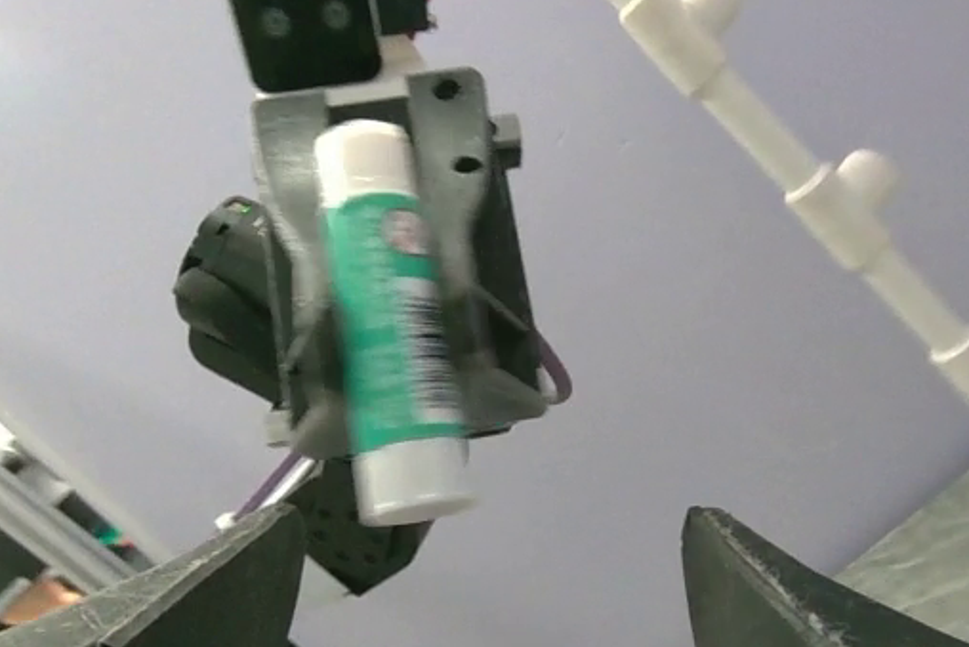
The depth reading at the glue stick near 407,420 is 14.5 centimetres.
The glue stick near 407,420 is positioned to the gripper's left.
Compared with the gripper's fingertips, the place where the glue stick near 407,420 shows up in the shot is higher.
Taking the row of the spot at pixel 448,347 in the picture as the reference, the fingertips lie below it.
